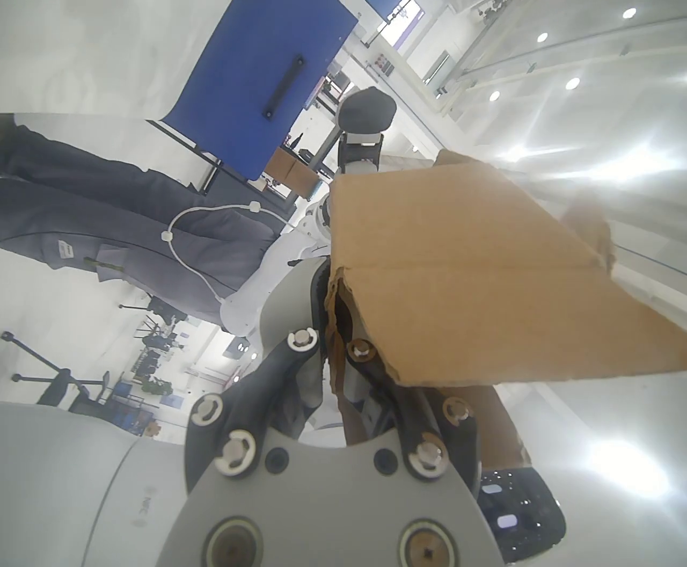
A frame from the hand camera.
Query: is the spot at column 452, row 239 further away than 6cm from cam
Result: yes
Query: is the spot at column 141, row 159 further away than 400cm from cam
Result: no
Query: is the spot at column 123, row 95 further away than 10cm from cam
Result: yes
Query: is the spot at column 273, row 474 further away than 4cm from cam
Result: yes
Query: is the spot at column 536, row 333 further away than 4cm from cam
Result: yes
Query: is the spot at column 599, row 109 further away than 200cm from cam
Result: yes
